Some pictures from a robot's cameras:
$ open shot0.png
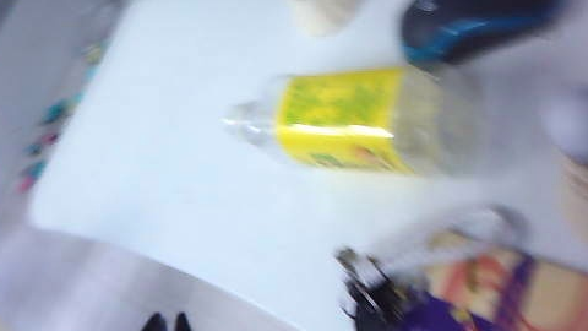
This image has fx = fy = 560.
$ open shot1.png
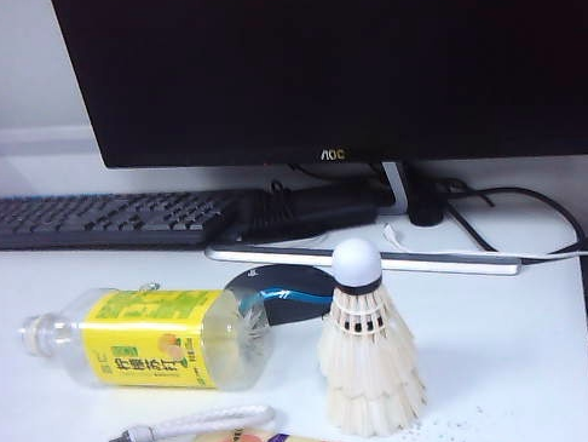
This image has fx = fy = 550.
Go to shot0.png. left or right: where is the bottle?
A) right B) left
A
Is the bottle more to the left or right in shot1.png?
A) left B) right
A
